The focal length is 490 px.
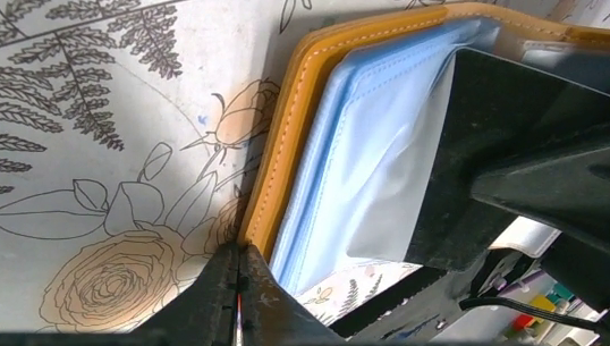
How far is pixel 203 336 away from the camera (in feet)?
0.245

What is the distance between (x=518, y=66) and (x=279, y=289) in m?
0.099

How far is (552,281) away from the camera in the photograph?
0.574 meters

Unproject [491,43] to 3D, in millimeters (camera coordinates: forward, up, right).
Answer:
(155, 39, 55)

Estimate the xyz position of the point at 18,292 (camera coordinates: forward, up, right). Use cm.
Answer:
(10.3, -2.7, -6.5)

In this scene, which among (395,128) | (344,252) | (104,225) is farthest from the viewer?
(344,252)

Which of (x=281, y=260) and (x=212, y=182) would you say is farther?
(x=281, y=260)

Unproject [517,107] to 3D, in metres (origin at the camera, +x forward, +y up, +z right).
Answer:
(0.158, 0.020, 0.064)

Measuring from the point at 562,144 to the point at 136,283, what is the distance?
5.31 inches

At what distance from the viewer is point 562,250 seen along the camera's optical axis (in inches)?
15.99

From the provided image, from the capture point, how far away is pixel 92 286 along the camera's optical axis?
0.117 m

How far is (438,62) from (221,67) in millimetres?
70

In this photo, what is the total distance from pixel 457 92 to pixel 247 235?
0.077 meters

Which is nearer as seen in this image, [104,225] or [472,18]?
[104,225]

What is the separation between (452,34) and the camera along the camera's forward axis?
14.1 centimetres

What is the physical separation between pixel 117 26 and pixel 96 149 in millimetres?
26

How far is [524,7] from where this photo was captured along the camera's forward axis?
17.4cm

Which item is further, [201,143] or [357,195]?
[357,195]

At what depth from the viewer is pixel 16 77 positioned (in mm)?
75

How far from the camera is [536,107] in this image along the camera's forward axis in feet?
0.519

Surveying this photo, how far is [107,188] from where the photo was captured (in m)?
0.102

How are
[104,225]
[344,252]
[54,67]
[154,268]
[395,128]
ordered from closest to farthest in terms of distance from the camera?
[54,67] < [104,225] < [154,268] < [395,128] < [344,252]

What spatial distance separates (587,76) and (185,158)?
0.127 metres
